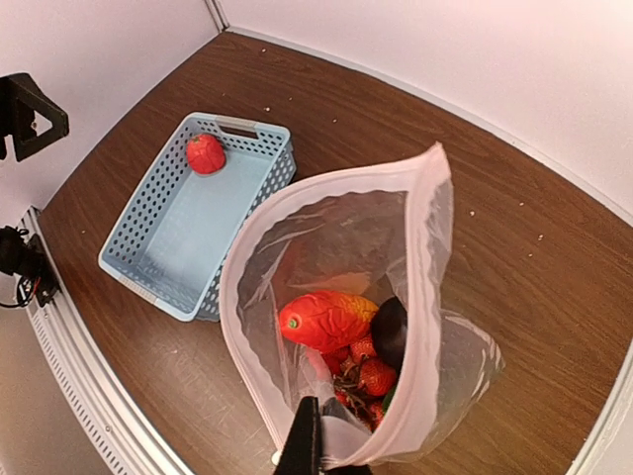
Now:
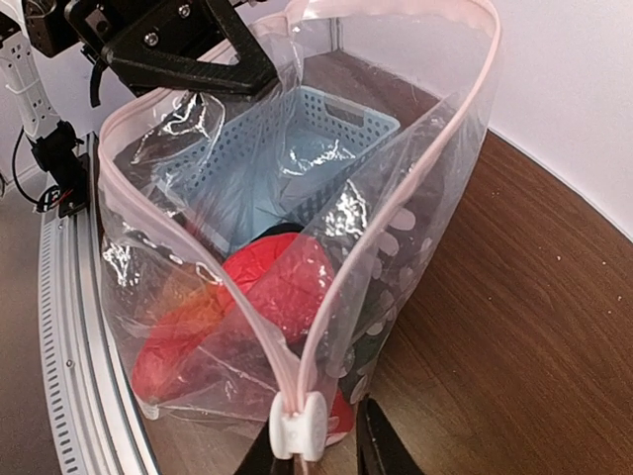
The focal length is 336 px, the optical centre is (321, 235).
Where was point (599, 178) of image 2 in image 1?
[507, 112]
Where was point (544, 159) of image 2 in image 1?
[448, 101]
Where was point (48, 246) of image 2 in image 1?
[45, 337]
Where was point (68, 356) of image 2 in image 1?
[105, 424]
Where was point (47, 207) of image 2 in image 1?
[27, 301]
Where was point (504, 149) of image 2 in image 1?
[405, 103]
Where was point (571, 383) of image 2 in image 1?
[495, 333]
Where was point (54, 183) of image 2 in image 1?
[21, 276]
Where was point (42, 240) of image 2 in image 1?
[37, 333]
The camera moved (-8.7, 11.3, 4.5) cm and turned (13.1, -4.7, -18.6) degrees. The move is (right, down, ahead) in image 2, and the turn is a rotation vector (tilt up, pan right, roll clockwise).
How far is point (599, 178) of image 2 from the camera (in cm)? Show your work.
In image 1: (507, 112)
Lens distortion: too large to triangulate
Depth by eye ≈ 42.3 cm
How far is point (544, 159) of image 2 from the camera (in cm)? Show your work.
In image 1: (448, 101)
Lens distortion: too large to triangulate
Depth by eye ≈ 51.1 cm
